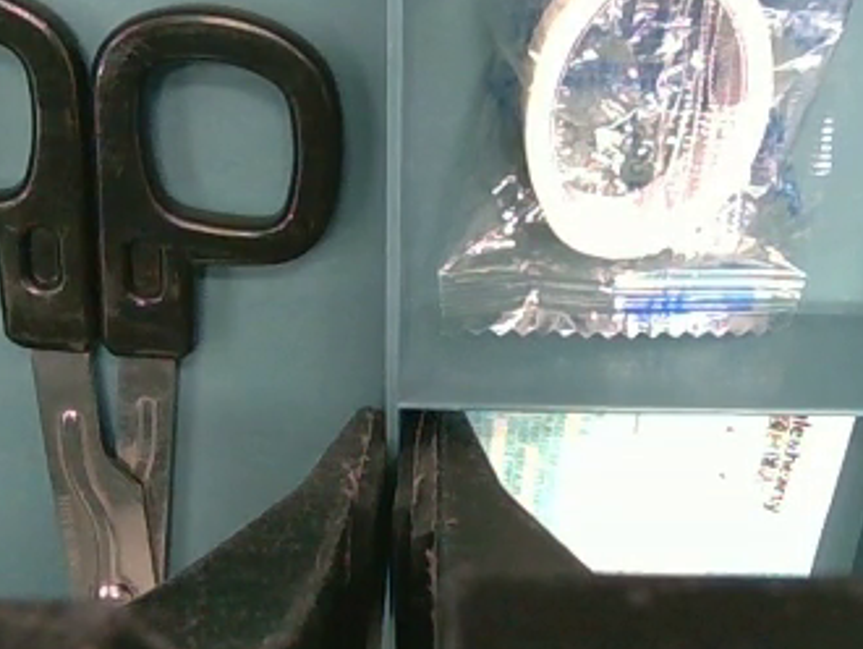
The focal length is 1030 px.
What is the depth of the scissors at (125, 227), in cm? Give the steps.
Actual size ≈ 5.0 cm
Opposite edges: (2, 295), (339, 111)
Size in pixels = √((339 − 2)² + (295 − 111)²) = 384 px
Distance from the camera = focal length × actual size ÷ size in pixels = 1030 × 5.0 ÷ 384 = 13.4 cm
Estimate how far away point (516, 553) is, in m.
0.088
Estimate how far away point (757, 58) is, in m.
0.127
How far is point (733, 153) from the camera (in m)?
0.131
